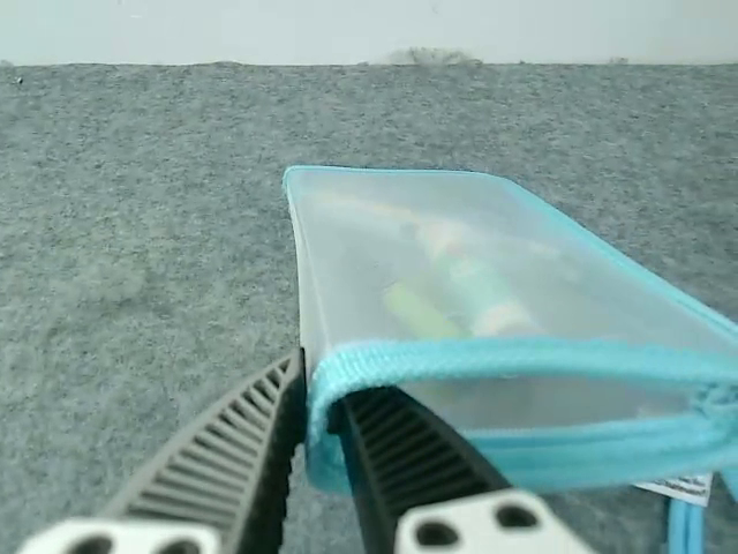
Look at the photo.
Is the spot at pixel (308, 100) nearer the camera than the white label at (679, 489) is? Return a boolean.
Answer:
False
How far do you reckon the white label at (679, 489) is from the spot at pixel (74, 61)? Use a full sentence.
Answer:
Between the white label at (679, 489) and the spot at pixel (74, 61), the distance is 0.411 m.
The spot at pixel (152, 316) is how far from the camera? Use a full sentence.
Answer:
Relative to the camera, the spot at pixel (152, 316) sits at a depth of 0.226 m.
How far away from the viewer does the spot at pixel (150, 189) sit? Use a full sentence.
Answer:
The spot at pixel (150, 189) is at a depth of 0.273 m.
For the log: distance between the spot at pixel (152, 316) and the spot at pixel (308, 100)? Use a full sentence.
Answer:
The actual distance between the spot at pixel (152, 316) and the spot at pixel (308, 100) is close to 0.168 m.
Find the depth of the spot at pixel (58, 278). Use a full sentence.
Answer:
The estimated depth of the spot at pixel (58, 278) from the camera is 0.239 m.
